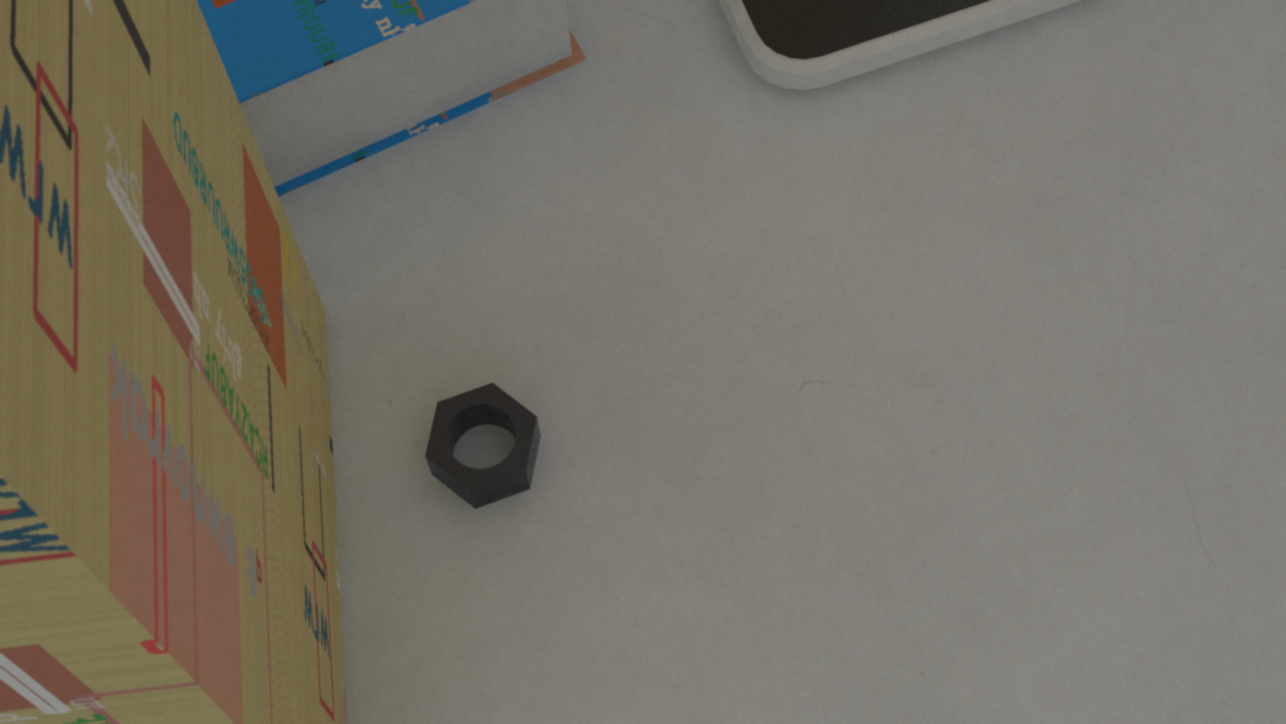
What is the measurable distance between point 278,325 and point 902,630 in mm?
105

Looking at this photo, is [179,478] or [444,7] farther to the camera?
[444,7]

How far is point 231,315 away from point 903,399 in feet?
0.39

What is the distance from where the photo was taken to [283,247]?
282 mm

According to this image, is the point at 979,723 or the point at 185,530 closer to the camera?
the point at 185,530

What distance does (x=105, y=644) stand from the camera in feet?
0.59

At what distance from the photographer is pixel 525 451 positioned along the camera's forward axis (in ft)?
0.98

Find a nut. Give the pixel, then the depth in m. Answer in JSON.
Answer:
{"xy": [473, 415], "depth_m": 0.306}

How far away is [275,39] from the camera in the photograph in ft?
1.00

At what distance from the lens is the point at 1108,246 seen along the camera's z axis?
1.052ft

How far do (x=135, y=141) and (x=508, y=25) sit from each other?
0.13m

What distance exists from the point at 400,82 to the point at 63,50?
15.0 centimetres

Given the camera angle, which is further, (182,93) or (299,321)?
(299,321)

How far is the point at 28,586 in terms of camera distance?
162 mm

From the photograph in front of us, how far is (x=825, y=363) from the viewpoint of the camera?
31.3cm

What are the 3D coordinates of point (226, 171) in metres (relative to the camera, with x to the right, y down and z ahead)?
(-0.053, -0.024, 0.244)

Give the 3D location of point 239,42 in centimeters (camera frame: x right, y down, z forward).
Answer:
(-6.4, -5.0, 30.5)

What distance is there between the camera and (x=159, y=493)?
18.8cm
